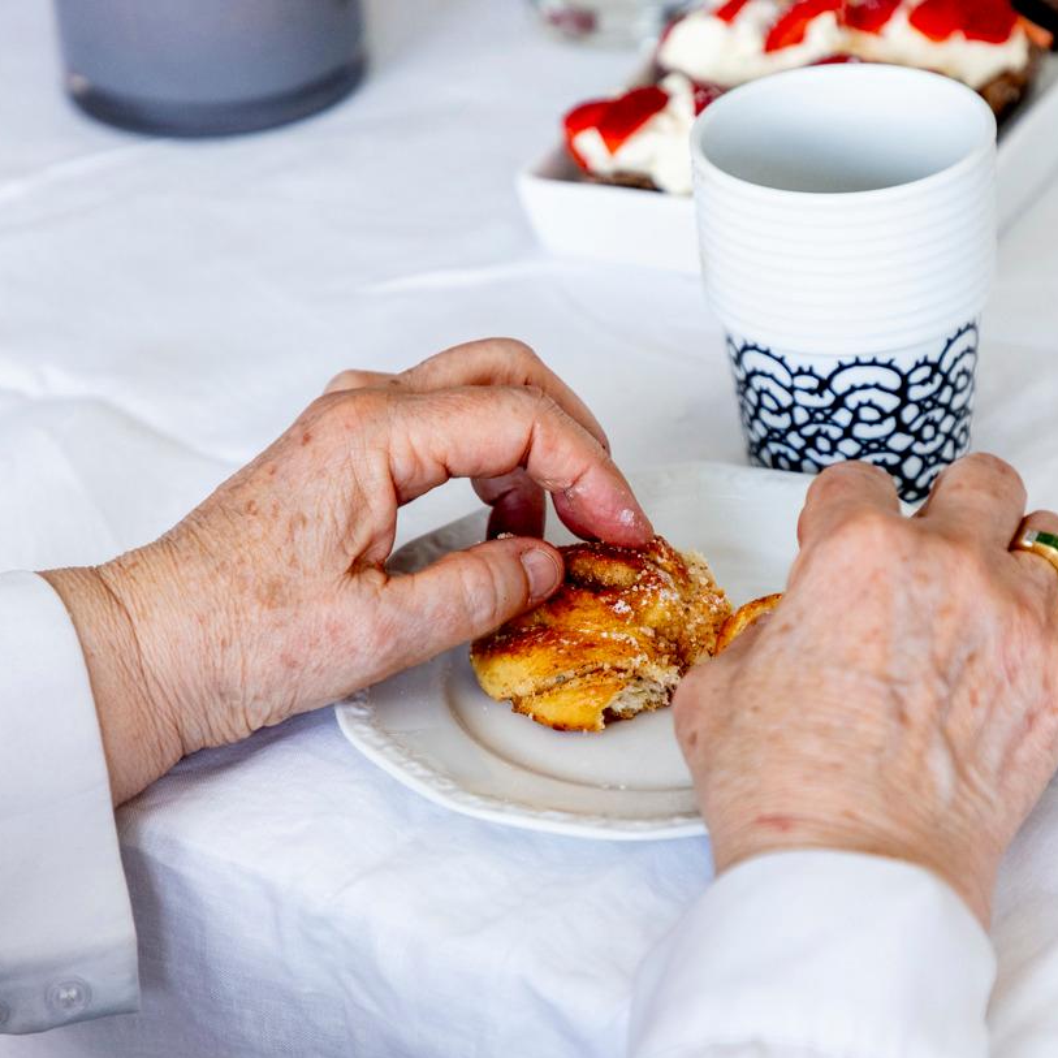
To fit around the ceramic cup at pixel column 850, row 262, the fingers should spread 81 mm.
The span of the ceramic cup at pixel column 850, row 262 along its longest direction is 123 mm.
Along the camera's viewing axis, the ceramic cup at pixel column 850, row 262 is 755 mm out.
